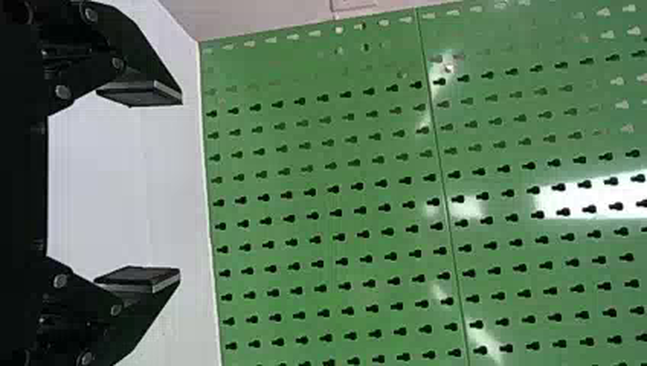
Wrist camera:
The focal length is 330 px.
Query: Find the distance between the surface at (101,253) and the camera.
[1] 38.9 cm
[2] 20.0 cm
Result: [1]
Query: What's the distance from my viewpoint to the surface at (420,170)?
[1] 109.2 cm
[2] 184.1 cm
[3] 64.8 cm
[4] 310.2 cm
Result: [3]
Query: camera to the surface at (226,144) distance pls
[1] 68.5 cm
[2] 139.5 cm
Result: [1]
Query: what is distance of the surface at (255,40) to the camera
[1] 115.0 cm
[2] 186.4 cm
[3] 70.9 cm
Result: [3]
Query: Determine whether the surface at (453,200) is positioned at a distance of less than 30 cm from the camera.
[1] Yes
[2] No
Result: [2]
